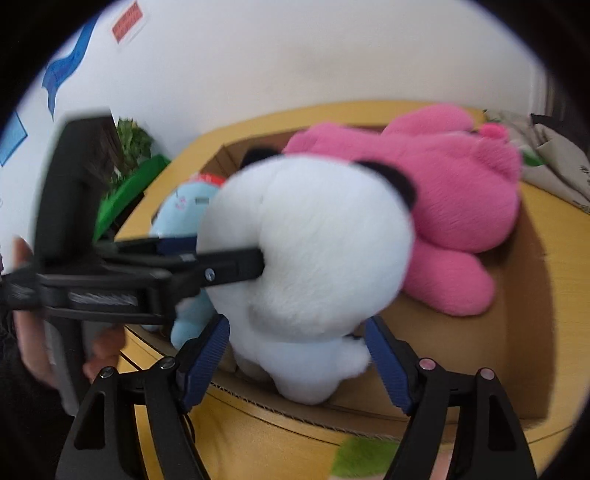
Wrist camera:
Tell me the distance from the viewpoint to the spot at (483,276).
~0.160 meters
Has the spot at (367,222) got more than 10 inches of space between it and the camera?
No
